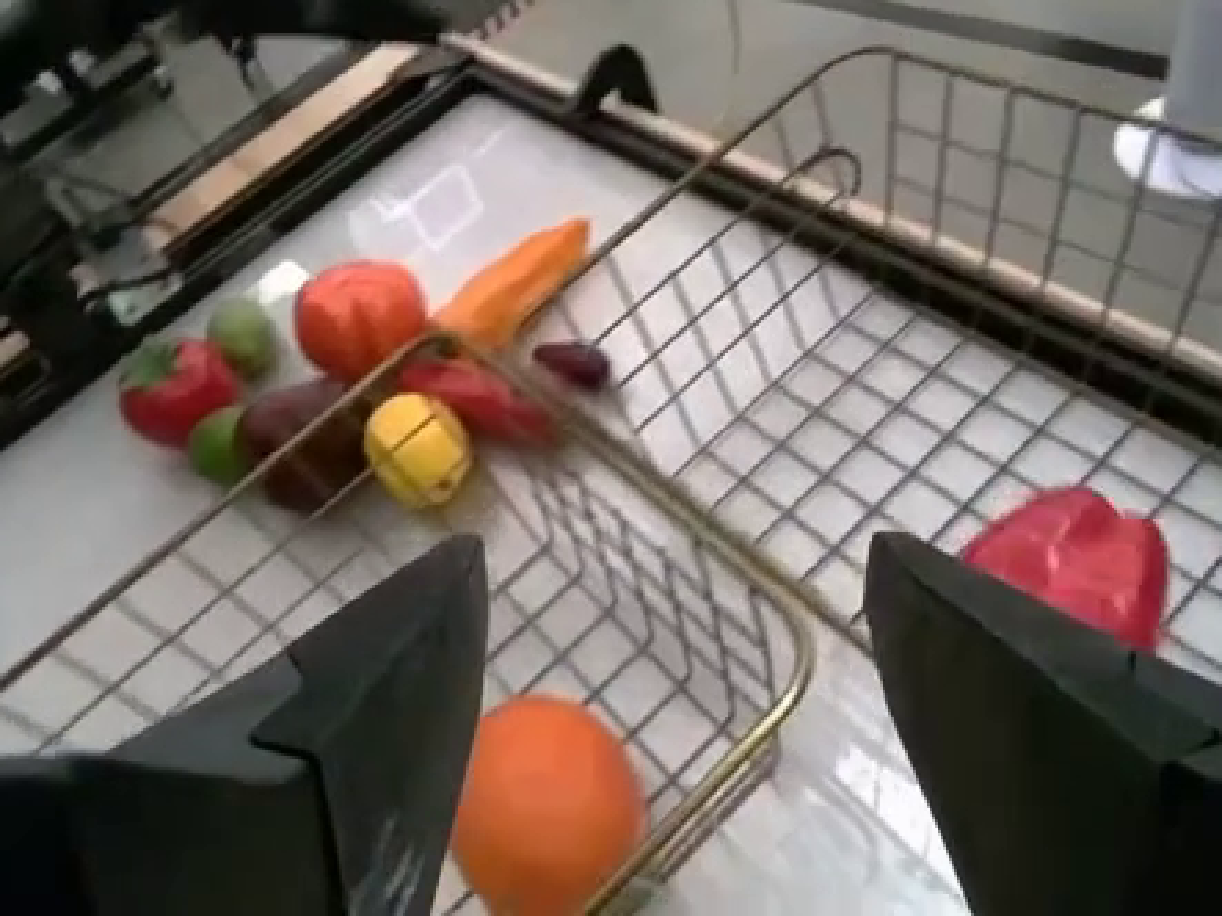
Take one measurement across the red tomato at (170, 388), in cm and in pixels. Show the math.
Actual size ≈ 6.8 cm
Edges: (129, 424), (217, 349)
Apparent size = √((217 − 129)² + (424 − 349)²) = 116 px
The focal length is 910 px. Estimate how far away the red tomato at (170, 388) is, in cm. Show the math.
Distance = focal length × actual size ÷ apparent size = 910 × 6.8 ÷ 116 = 53.3 cm
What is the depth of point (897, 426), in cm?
42.8
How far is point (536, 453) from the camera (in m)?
0.487
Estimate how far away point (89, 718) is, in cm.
47.5
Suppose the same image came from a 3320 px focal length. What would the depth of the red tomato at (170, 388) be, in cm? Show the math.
Distance = focal length × actual size ÷ apparent size = 3320 × 6.8 ÷ 116 = 194.6 cm
